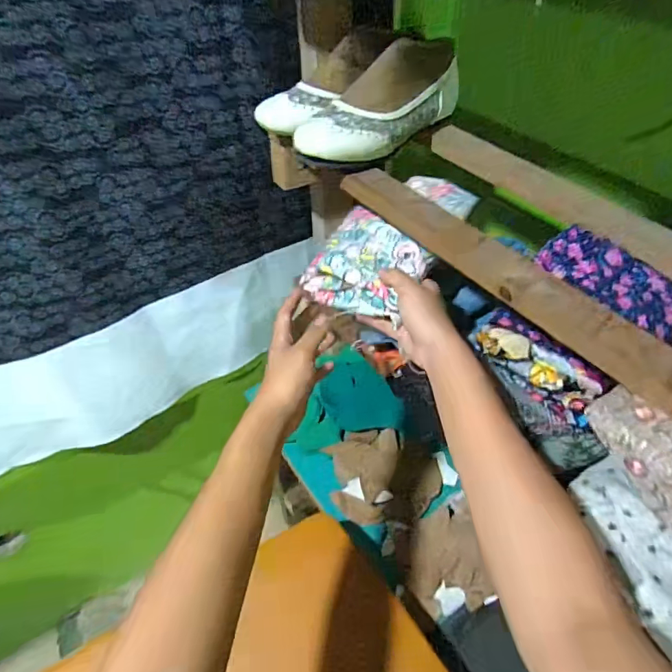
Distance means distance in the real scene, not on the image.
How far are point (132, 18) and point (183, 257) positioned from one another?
310 mm

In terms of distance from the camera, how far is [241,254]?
77.0 centimetres

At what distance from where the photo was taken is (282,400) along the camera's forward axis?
0.380 metres

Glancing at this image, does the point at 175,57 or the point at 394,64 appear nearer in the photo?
the point at 394,64

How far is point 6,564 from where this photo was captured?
3.856 ft

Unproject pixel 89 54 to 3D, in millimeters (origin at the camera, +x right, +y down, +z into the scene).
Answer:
(-262, -299, 484)

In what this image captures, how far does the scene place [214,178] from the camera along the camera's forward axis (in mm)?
657

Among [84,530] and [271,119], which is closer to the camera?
[271,119]

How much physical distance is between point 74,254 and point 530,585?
613mm

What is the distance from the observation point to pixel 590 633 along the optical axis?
26.0 centimetres

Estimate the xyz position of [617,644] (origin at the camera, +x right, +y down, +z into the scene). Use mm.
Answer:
(152, 167, 251)

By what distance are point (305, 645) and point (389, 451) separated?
307mm

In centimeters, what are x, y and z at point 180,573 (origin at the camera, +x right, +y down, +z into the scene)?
(-9.8, 14.9, 28.9)

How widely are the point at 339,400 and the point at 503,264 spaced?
55.0 cm

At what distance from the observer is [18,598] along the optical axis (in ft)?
3.947

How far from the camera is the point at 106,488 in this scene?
130.8 centimetres

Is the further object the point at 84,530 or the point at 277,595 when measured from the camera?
the point at 84,530

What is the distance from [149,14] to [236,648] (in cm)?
72.5

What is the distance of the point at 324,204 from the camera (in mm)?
693

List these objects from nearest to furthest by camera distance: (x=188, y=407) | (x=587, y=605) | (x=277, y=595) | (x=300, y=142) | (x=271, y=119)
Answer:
1. (x=587, y=605)
2. (x=300, y=142)
3. (x=271, y=119)
4. (x=277, y=595)
5. (x=188, y=407)

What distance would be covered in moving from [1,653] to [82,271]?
1.180 meters

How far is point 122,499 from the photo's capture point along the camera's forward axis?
1333 millimetres

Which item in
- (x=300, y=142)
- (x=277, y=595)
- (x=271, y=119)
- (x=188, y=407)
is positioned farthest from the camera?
(x=188, y=407)
